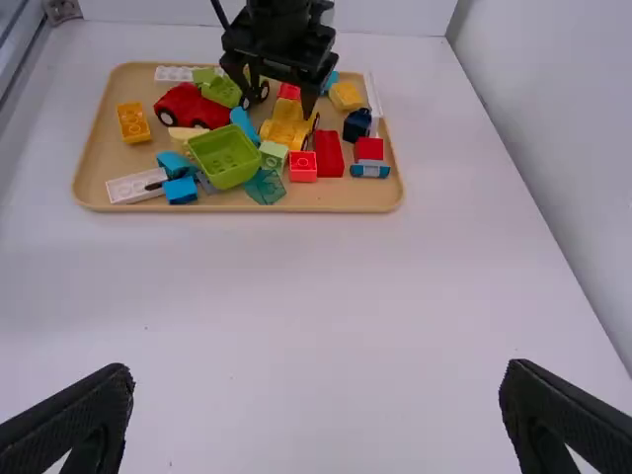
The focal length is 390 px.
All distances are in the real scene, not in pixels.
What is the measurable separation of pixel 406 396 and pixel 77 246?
0.357m

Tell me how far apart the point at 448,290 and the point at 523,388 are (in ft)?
1.139

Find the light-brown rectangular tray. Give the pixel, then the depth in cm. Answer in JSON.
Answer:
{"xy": [90, 163], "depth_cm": 45.0}

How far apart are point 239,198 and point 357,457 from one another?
28.8 centimetres

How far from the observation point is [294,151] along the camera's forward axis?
0.467 metres

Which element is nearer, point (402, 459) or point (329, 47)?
point (402, 459)

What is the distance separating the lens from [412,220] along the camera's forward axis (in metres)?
0.466

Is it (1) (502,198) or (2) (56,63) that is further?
(2) (56,63)

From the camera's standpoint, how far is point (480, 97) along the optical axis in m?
0.662

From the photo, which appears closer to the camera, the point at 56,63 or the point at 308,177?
the point at 308,177

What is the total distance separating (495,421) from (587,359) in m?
0.130

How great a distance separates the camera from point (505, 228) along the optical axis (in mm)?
477

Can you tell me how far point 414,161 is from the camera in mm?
524

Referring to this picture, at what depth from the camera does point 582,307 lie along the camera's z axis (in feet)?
1.399

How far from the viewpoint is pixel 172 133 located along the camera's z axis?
449 mm

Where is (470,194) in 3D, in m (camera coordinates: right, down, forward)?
(0.199, -0.062, 0.502)

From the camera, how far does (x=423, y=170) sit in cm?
51.6

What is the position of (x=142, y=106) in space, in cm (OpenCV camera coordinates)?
(-23.4, -18.2, 51.5)
